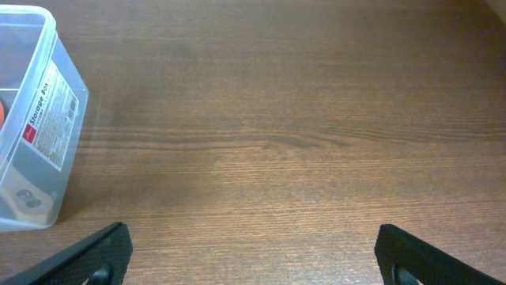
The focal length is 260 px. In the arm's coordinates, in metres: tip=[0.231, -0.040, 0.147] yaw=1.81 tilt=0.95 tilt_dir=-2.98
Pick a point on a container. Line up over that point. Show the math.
Container: pixel (43, 87)
Going straight down, the gripper lands at: (232, 266)
Error right in the image ~ -0.165 m
Error up in the image ~ 0.125 m
Image right, in the arm's axes = (cos(yaw), sin(yaw)) = (cos(1.81), sin(1.81)) = (-0.237, 0.972)
Image up, in the arm's axes = (-sin(yaw), cos(yaw)) = (-0.972, -0.237)
Move = error right * image right + error up * image up = -0.165 * (-0.237, 0.972) + 0.125 * (-0.972, -0.237) = (-0.082, -0.190) m
New position = tip + move = (0.231, -0.040) + (-0.082, -0.190) = (0.149, -0.230) m
Length of the move = sqrt((-0.082)**2 + (-0.190)**2) = 0.207 m
Lined up to begin with (within 0.02 m)? 0.207 >= 0.02, so no
